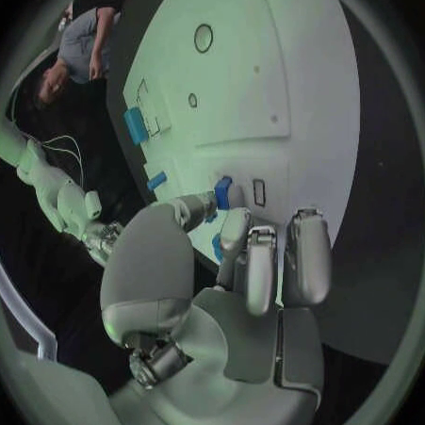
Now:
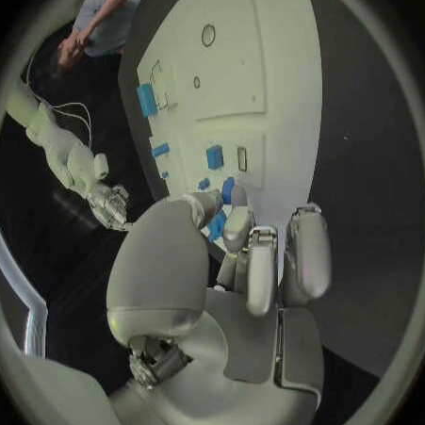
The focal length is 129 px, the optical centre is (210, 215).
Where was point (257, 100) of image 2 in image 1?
[280, 121]
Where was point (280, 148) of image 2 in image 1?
[308, 179]
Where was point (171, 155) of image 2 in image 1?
[170, 185]
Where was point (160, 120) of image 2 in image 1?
[153, 147]
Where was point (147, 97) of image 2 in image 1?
[136, 123]
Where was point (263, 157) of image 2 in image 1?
[286, 191]
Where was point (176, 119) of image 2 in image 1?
[172, 145]
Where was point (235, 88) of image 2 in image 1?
[247, 104]
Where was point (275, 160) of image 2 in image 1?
[302, 193]
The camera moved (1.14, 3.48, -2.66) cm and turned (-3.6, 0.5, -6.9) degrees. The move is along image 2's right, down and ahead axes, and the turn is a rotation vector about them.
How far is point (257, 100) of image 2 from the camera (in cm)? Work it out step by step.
In image 1: (280, 121)
Lens distortion: too large to triangulate
Depth by eye ≈ 10.0 cm
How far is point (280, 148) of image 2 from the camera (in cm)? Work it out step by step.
In image 1: (308, 179)
Lens distortion: too large to triangulate
Depth by eye ≈ 11.1 cm
